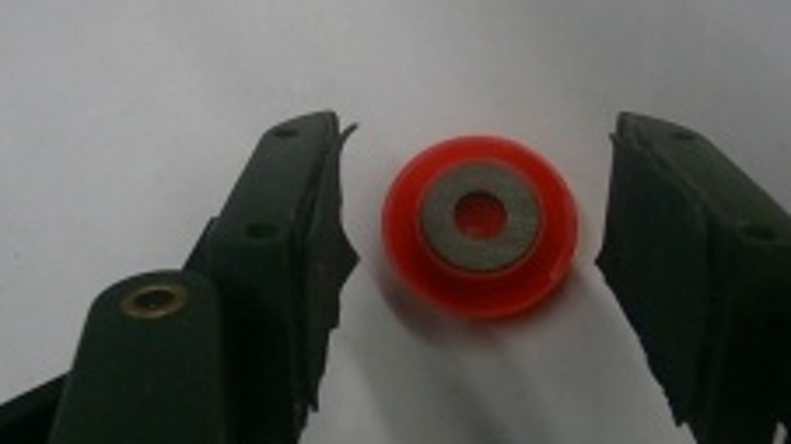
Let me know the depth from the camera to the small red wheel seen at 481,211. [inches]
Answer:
5 inches
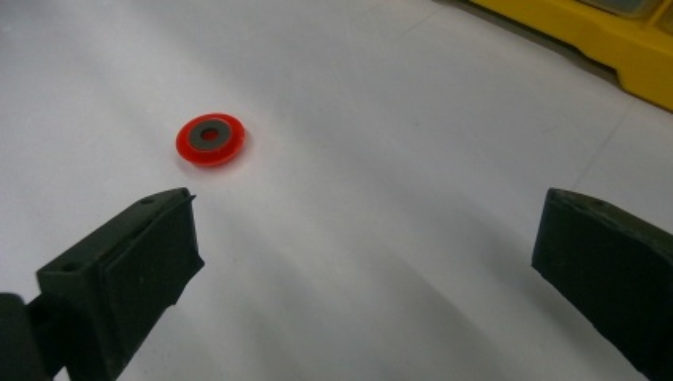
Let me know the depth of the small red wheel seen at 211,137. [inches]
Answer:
6 inches
